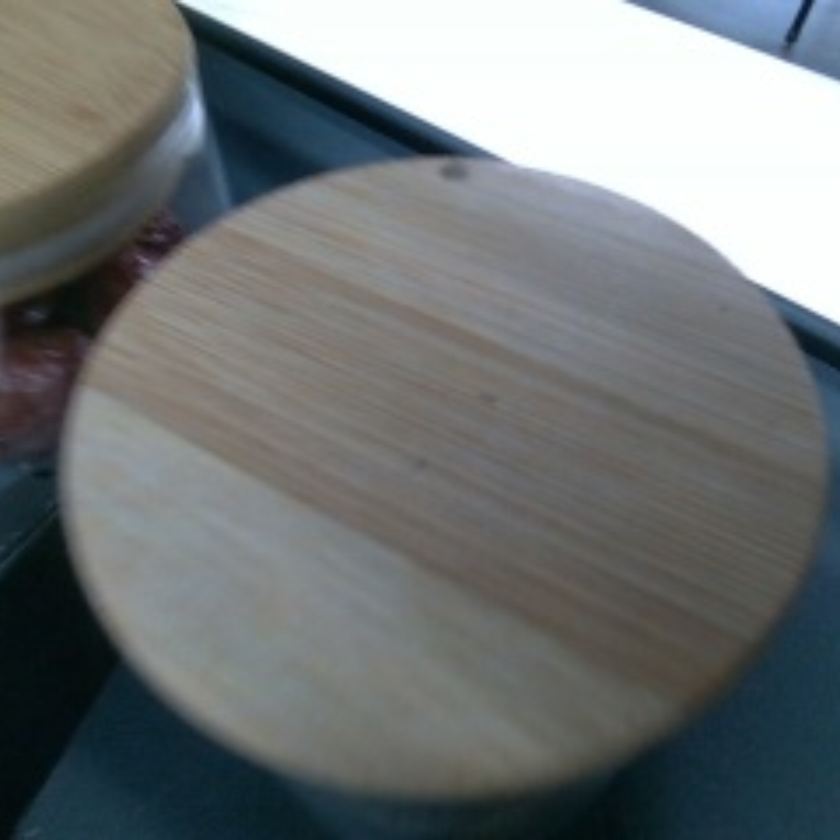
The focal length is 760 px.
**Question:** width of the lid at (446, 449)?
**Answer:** 6.6 centimeters, roughly.

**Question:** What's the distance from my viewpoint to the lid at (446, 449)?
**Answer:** Close to 6.7 centimeters.

